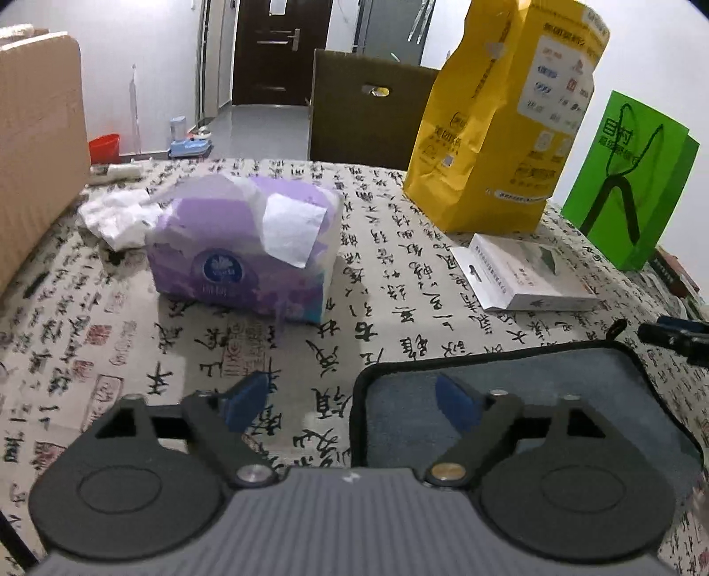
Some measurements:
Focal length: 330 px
The depth of the spot at pixel column 332, row 395 is 19.5 cm.
In camera coordinates, the spot at pixel column 294, row 137 has a depth of 280.0 cm.
Checking the spot at pixel column 372, row 133 against the spot at pixel column 386, row 345, the farther from the camera turns out to be the spot at pixel column 372, row 133.
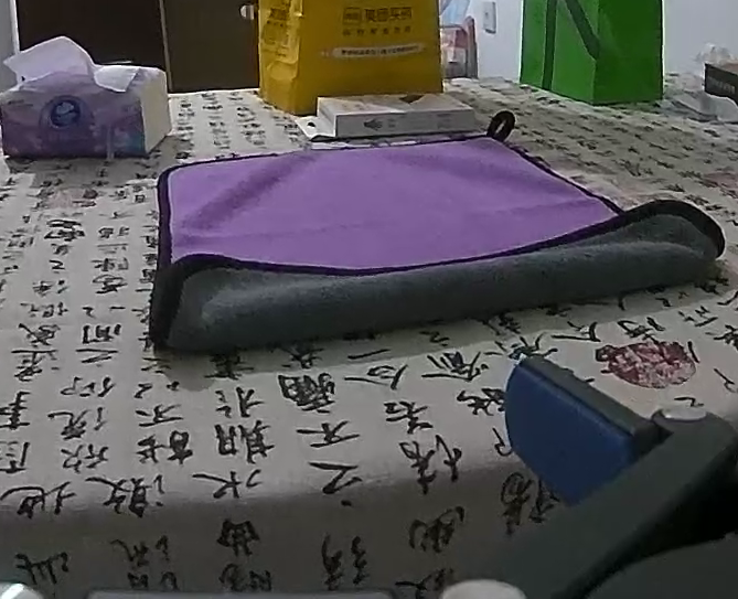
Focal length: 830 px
The depth of the spot at pixel column 293, row 577 is 26.8 cm.
In camera coordinates, the spot at pixel column 554, row 174 has a depth of 59.1 cm.
Checking the spot at pixel column 512, row 312 against the spot at pixel column 356, row 34, the farther from the camera turns out to be the spot at pixel column 356, row 34.
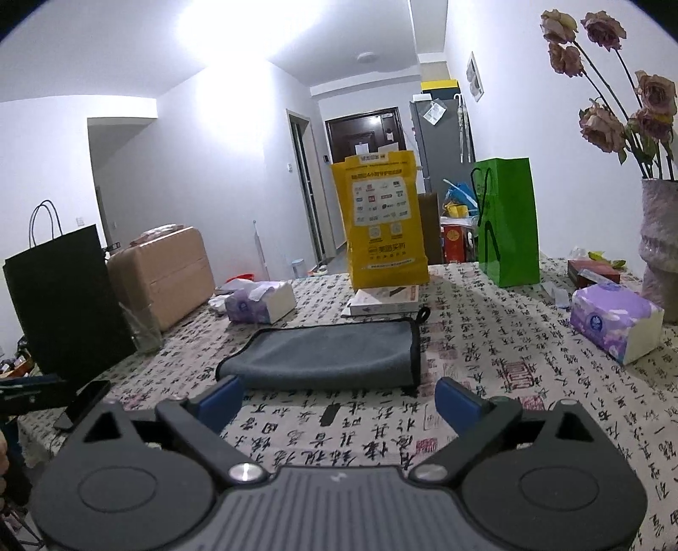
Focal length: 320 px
The depth of the spot at pixel column 204, row 54 is 218.6 cm.
In camera coordinates, the spot at pixel column 423, row 262 has a depth of 69.0 cm.
Checking the spot at pixel column 117, row 364 against the spot at pixel column 238, row 78, the farther from the camera turns out to be the spot at pixel column 238, row 78.
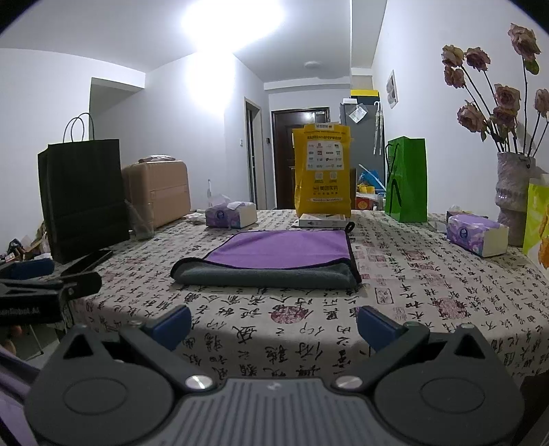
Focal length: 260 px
The depth of the spot at pixel column 151, row 161 is 77.2 cm.
In camera coordinates, the spot at pixel column 287, row 218 has a depth of 85.8 cm.
Checking the spot at pixel column 277, row 276 against the spot at pixel column 206, row 160, the farther from the camera turns out to be the spot at pixel column 206, row 160.
